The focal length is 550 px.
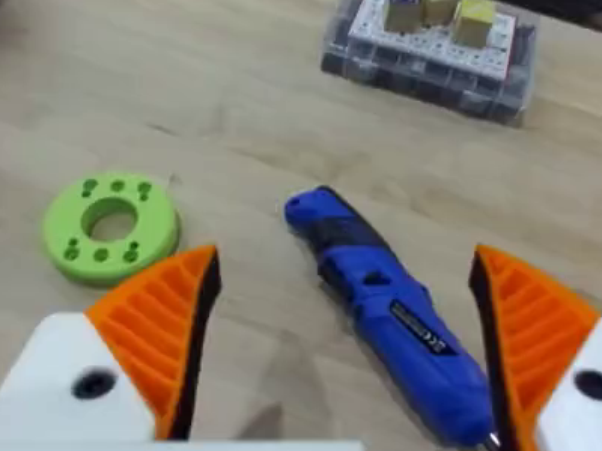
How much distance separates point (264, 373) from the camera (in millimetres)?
409

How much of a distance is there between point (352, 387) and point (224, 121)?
0.787ft

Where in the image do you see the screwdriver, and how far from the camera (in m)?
(392, 313), 0.344 m

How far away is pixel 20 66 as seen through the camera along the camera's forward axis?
0.474m

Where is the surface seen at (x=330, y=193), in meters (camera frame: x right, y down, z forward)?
(0.022, -0.024, 0.407)

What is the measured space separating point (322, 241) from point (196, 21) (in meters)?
0.248

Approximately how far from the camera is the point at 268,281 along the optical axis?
429 millimetres

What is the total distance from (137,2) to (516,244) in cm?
39.0

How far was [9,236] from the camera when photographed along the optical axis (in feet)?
1.417

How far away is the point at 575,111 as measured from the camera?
485 mm

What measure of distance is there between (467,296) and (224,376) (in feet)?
0.645

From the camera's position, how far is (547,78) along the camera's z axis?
494 mm

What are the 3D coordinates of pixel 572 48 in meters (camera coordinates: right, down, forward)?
(0.254, -0.166, 0.505)

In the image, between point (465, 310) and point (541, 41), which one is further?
point (541, 41)

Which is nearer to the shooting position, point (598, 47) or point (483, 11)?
point (483, 11)

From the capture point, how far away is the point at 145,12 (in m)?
0.494

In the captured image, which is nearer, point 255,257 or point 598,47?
point 255,257

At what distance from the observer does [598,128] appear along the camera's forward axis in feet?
1.580
